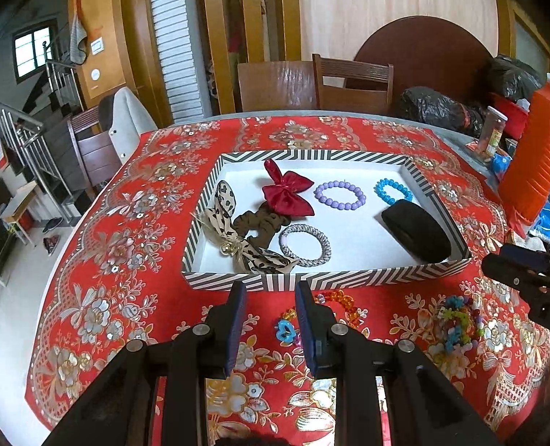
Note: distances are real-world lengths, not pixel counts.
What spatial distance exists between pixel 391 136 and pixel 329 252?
1.401 ft

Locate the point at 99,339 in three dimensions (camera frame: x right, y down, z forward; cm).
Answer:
(-20.5, 13.4, 17.2)

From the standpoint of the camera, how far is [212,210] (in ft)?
0.858

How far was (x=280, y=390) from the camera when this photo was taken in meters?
0.151

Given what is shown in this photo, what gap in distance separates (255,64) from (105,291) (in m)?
1.047

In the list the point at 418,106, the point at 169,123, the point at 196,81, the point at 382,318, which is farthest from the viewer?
the point at 169,123

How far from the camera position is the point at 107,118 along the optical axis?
0.710 m

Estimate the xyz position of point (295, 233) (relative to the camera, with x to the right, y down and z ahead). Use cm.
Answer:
(2.5, 1.3, 27.2)

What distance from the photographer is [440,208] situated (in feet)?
0.842

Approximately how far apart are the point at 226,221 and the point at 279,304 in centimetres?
10.8

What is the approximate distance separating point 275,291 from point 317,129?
425 mm

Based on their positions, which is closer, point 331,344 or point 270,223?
point 331,344

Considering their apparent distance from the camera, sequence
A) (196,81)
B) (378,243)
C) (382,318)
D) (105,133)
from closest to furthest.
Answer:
(382,318)
(378,243)
(105,133)
(196,81)

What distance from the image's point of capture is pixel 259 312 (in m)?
0.206

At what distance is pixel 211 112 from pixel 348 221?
119.5 cm

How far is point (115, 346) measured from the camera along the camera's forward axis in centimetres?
16.9

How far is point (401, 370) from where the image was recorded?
51mm

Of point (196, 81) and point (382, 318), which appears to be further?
point (196, 81)

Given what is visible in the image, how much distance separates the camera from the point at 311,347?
71mm

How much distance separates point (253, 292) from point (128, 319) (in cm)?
15.1

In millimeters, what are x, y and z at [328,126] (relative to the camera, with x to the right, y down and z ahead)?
(137, -249, 521)

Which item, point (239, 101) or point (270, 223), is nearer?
point (270, 223)

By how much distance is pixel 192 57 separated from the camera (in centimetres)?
81.6
